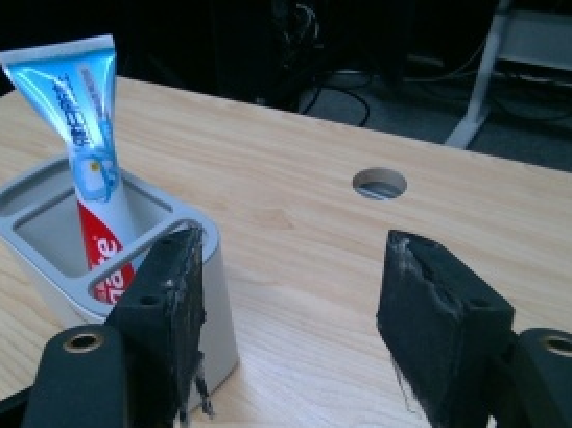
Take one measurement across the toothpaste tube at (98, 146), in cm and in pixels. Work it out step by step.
Physical size ≈ 10.3 cm
Endpoints: (53, 45), (133, 226)
Size in the image = √((133 − 53)² + (226 − 45)²) = 198 px
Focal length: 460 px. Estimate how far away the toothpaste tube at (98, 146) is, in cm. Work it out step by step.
Distance = focal length × physical size ÷ size in the image = 460 × 10.3 ÷ 198 = 23.9 cm
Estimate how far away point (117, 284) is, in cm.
22.6
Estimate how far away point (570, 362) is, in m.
0.062
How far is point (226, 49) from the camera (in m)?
1.657
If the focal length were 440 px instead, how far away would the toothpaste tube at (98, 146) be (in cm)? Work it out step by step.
Distance = focal length × physical size ÷ size in the image = 440 × 10.3 ÷ 198 = 22.9 cm
